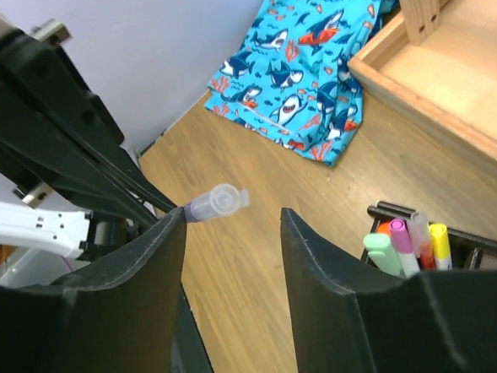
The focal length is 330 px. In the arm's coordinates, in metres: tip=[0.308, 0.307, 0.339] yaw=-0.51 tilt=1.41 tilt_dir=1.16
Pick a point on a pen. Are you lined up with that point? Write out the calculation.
Pen: at (397, 225)
Going straight down, the gripper lands at: (233, 216)
Error right in the picture ≈ 0.054 m
Error up in the picture ≈ 0.029 m (measured parallel to the ground, though from here the point appears below the landing spot)
Picture right, in the arm's axes = (cos(yaw), sin(yaw)) = (cos(-0.51), sin(-0.51)) = (0.873, -0.488)
Picture up, in the arm's axes = (-sin(yaw), cos(yaw)) = (0.488, 0.873)
Move = error right * picture right + error up * picture up = 0.054 * (0.873, -0.488) + 0.029 * (0.488, 0.873) = (0.061, -0.001) m
Goal = tip + move = (0.308, 0.307) + (0.061, -0.001) = (0.369, 0.306) m
Distance to move = sqrt(0.061^2 + (-0.001)^2) = 0.061 m
Lined up (within 0.02 m)? 0.061 >= 0.02, so no
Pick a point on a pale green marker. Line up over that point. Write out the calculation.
Pale green marker: at (382, 254)
Going straight down, the gripper lands at: (233, 216)
Error right in the picture ≈ 0.036 m
Error up in the picture ≈ 0.015 m (measured parallel to the ground, though from here the point appears below the landing spot)
Picture right, in the arm's axes = (cos(yaw), sin(yaw)) = (cos(-0.51), sin(-0.51)) = (0.873, -0.488)
Picture up, in the arm's axes = (-sin(yaw), cos(yaw)) = (0.488, 0.873)
Move = error right * picture right + error up * picture up = 0.036 * (0.873, -0.488) + 0.015 * (0.488, 0.873) = (0.039, -0.004) m
Goal = tip + move = (0.308, 0.307) + (0.039, -0.004) = (0.347, 0.303) m
Distance to move = sqrt(0.039^2 + (-0.004)^2) = 0.039 m
Lined up before the move (within 0.02 m)? 0.039 >= 0.02, so no
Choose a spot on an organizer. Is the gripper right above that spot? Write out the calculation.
Organizer: at (472, 251)
Going straight down, the gripper lands at: (233, 216)
Error right in the picture ≈ 0.099 m
Error up in the picture ≈ 0.013 m (measured parallel to the ground, though from here the point appears below the landing spot)
Picture right, in the arm's axes = (cos(yaw), sin(yaw)) = (cos(-0.51), sin(-0.51)) = (0.873, -0.488)
Picture up, in the arm's axes = (-sin(yaw), cos(yaw)) = (0.488, 0.873)
Move = error right * picture right + error up * picture up = 0.099 * (0.873, -0.488) + 0.013 * (0.488, 0.873) = (0.093, -0.037) m
Goal = tip + move = (0.308, 0.307) + (0.093, -0.037) = (0.401, 0.270) m
Distance to move = sqrt(0.093^2 + (-0.037)^2) = 0.100 m
Lined up (within 0.02 m)? 0.100 >= 0.02, so no
